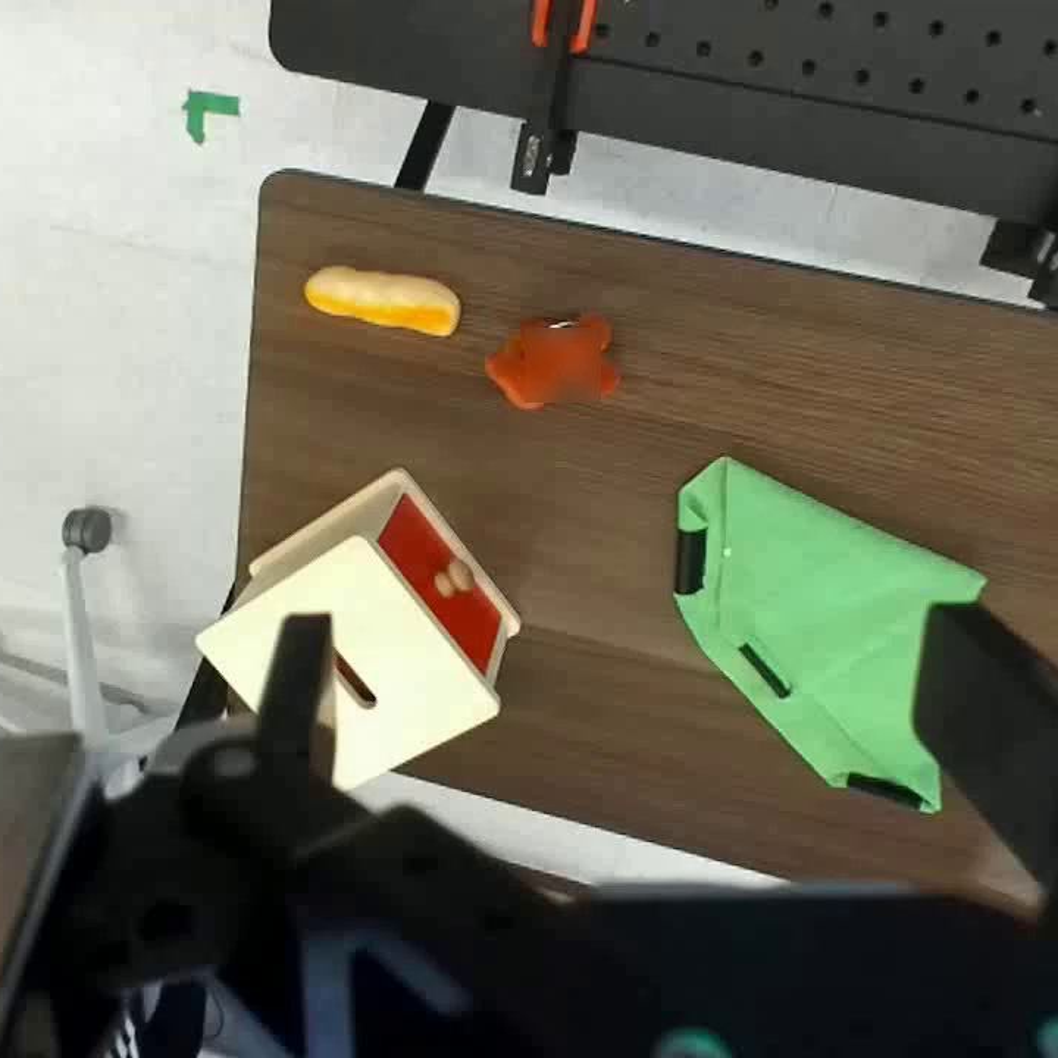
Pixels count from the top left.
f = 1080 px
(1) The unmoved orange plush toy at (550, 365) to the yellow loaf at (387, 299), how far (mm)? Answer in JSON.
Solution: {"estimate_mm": 122}
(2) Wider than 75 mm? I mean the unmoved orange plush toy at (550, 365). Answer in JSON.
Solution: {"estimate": false}
